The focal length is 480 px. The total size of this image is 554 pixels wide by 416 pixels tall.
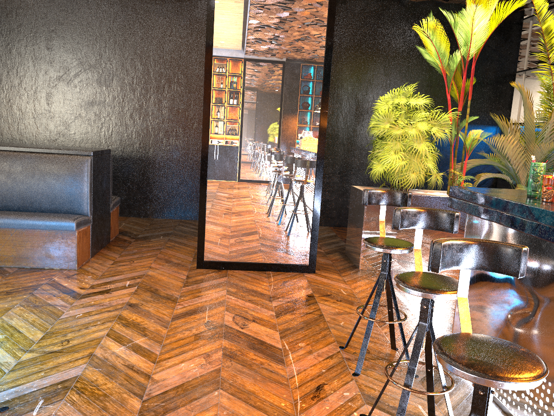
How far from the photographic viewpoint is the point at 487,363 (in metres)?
1.38

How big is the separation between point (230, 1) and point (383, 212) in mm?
2716

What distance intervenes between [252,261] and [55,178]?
2.17m

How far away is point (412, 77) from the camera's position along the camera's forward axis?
7.63 m

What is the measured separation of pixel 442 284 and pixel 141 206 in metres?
6.17

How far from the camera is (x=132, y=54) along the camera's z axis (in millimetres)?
7233

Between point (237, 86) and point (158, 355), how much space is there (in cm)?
277

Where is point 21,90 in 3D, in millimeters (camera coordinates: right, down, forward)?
(-3828, -1754, 7185)

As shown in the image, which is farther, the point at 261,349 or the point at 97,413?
the point at 261,349

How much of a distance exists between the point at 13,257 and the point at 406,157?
4084 millimetres

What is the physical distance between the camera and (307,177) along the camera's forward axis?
497 centimetres

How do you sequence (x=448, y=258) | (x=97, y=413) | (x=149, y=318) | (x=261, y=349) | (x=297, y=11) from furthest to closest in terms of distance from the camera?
(x=297, y=11)
(x=149, y=318)
(x=261, y=349)
(x=97, y=413)
(x=448, y=258)

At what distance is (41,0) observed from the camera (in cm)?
702

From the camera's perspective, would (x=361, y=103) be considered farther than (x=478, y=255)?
Yes

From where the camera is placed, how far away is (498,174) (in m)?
5.62

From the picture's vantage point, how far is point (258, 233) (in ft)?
16.5

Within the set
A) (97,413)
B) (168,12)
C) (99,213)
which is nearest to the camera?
(97,413)

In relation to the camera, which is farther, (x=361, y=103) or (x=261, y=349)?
(x=361, y=103)

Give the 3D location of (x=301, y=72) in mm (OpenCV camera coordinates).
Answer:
(246, -1350, 4800)

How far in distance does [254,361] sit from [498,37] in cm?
694

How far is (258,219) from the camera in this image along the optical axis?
16.4 feet

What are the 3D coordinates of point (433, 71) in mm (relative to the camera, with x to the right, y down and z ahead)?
(2488, -2168, 7646)

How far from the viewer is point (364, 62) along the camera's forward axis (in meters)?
7.53
